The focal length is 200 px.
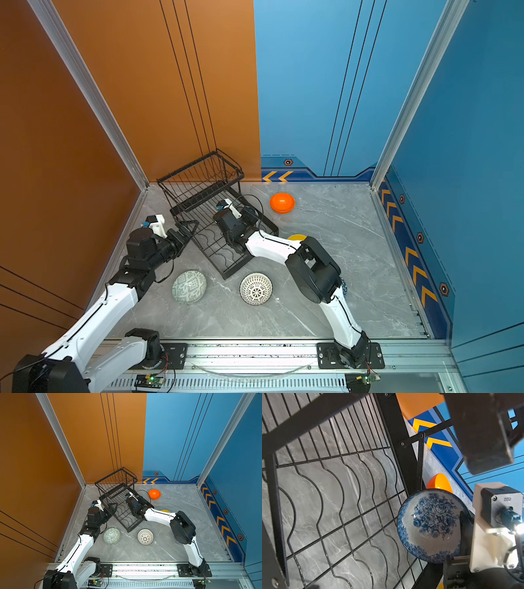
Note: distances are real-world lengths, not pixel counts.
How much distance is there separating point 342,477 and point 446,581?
0.678 feet

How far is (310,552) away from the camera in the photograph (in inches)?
10.47

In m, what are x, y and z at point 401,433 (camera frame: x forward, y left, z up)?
(0.393, -0.019, 0.109)

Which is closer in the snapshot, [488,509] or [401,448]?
[488,509]

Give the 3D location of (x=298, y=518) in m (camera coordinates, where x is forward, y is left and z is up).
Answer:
(0.263, 0.114, -0.031)

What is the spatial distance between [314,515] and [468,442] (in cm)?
24.2

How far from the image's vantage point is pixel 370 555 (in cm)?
33.6

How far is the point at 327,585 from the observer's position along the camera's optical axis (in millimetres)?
274

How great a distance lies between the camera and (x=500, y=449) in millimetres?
79

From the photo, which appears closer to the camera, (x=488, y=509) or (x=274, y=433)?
(x=274, y=433)

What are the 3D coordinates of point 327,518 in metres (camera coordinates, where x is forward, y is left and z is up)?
(0.290, 0.089, -0.035)

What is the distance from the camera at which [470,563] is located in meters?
0.208

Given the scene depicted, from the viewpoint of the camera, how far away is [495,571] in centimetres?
20.3

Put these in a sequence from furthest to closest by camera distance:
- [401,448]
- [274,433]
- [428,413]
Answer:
[428,413], [401,448], [274,433]

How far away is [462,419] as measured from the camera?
81 mm

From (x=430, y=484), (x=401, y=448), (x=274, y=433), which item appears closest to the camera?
(x=274, y=433)

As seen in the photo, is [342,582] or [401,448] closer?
[342,582]

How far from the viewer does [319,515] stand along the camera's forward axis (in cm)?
28.3

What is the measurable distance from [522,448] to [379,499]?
0.532 metres

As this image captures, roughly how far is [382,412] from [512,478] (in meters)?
0.612

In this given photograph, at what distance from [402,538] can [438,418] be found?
382mm

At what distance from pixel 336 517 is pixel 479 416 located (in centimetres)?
25.9

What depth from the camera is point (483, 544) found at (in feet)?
0.640
